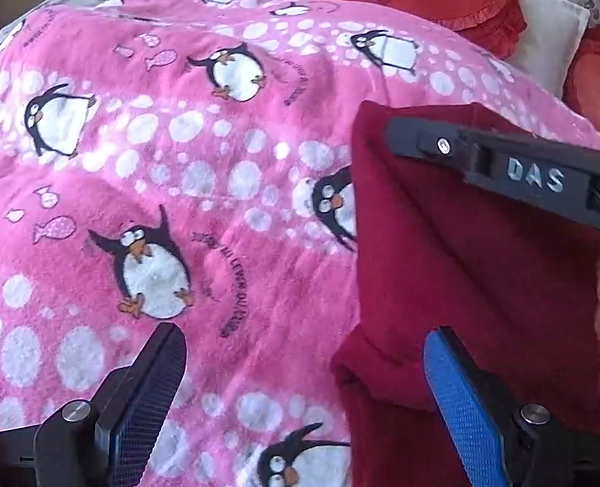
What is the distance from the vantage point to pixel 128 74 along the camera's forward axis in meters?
0.222

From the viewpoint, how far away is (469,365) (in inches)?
3.66

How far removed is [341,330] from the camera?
0.629 ft

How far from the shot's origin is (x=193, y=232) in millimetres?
191

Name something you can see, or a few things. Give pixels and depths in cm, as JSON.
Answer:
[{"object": "dark red garment", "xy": [441, 302], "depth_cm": 17.5}]

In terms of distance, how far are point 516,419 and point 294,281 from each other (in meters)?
0.135

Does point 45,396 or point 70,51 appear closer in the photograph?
point 45,396

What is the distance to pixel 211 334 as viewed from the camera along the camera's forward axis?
0.544ft

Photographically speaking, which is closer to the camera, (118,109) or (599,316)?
(599,316)

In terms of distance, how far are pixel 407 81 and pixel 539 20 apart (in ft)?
1.956

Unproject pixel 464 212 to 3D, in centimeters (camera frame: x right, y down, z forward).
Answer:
(8.1, -1.5, 19.0)

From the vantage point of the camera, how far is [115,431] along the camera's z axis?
0.226 feet

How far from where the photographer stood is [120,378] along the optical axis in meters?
0.085

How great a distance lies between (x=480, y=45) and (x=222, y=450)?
0.644 meters

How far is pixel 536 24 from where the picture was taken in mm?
591

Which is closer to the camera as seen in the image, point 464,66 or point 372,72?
point 372,72

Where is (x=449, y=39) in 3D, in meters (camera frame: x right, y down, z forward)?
(0.129, -0.174, 0.302)

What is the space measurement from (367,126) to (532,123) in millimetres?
193
